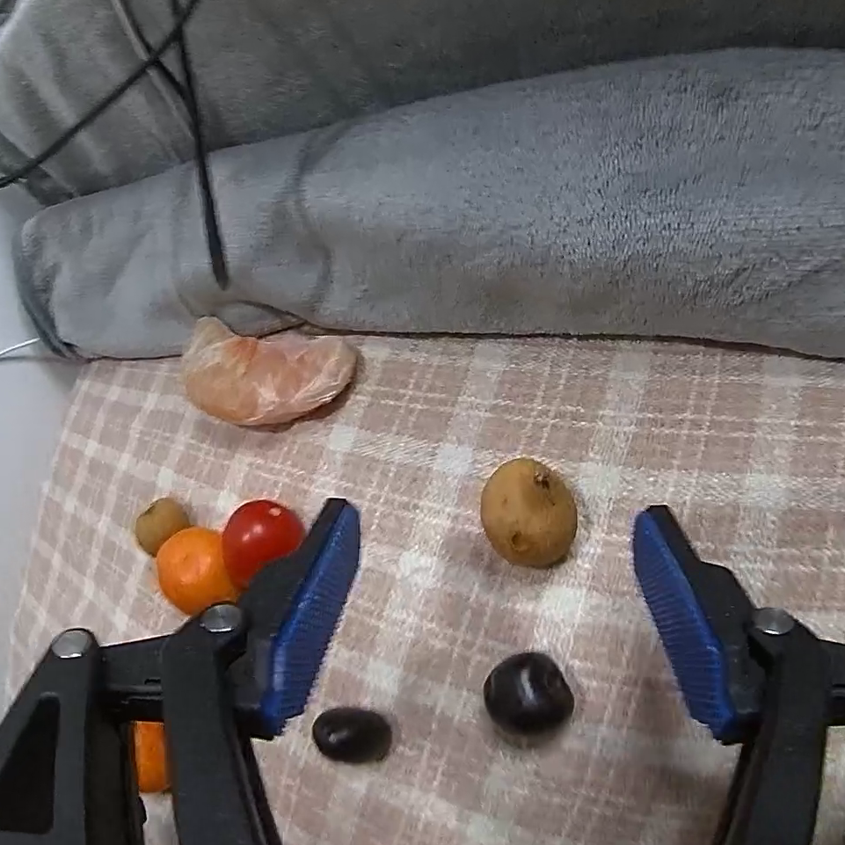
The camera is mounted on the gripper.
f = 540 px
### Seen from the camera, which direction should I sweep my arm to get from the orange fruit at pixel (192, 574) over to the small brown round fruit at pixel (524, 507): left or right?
Right.

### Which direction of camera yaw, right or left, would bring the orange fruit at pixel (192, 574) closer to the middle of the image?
Left.

